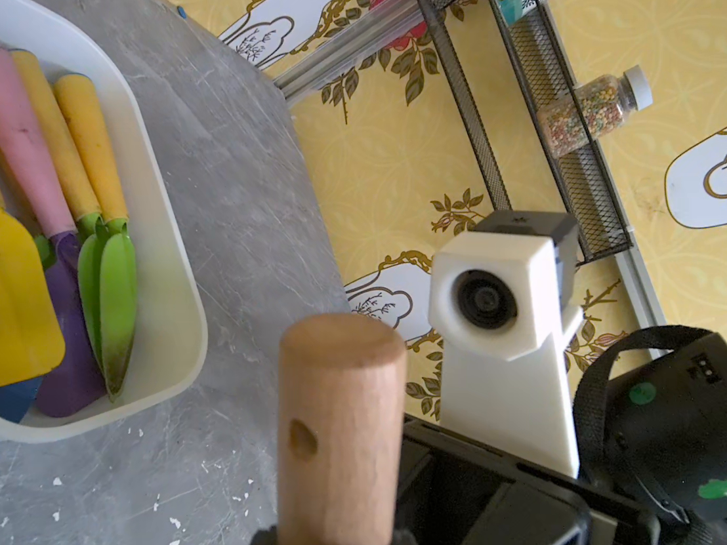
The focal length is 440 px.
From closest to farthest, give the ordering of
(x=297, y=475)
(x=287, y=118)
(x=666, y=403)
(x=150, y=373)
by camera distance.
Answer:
(x=297, y=475) < (x=666, y=403) < (x=150, y=373) < (x=287, y=118)

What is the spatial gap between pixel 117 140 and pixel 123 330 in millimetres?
135

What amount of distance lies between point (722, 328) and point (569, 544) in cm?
65.6

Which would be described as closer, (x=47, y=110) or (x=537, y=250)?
(x=537, y=250)

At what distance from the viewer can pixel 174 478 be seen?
308 mm

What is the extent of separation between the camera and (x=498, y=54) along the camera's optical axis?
2.377 feet

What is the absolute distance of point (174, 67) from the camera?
504 millimetres

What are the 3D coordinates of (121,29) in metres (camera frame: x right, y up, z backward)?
(-0.247, 0.229, -0.442)

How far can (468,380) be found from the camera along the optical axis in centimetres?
15.8

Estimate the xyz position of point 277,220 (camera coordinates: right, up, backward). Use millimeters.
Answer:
(-122, 66, -608)

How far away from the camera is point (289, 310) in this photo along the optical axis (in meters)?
0.550

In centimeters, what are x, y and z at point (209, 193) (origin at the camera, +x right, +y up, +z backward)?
(-17.2, 8.1, -48.0)

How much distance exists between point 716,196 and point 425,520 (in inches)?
26.59

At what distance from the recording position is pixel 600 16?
0.682m

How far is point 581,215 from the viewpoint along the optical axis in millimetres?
644

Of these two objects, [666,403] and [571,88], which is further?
[571,88]

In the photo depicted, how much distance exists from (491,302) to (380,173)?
2.238ft

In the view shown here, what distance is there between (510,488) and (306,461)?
0.290 ft

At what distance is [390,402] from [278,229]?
1.791 feet

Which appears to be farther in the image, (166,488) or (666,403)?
(166,488)

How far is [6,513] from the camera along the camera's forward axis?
20.7 cm

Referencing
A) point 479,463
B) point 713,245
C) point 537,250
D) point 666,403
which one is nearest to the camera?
point 537,250

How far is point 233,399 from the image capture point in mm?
398
